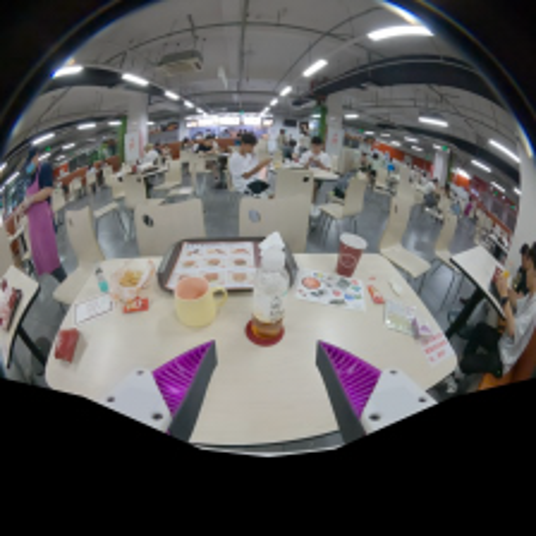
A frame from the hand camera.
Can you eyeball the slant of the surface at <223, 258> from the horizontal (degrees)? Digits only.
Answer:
1
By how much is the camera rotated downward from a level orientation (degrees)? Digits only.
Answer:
36
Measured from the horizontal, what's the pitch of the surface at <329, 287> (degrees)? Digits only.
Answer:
1
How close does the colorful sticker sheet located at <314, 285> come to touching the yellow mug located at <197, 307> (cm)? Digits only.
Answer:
21
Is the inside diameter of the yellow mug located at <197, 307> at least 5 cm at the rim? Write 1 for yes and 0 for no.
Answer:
1
